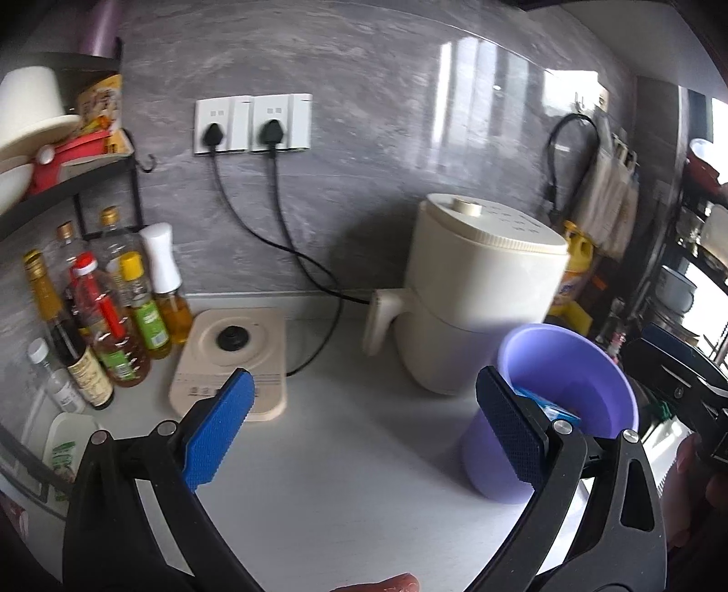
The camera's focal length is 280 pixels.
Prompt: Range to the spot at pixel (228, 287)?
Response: It's about 0.469 m away.

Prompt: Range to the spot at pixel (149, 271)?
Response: It's about 0.344 m away.

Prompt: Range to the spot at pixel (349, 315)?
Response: It's about 0.534 m away.

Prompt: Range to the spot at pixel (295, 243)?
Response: It's about 0.454 m away.

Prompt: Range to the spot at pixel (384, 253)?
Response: It's about 0.498 m away.

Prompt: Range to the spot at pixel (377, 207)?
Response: It's about 0.449 m away.

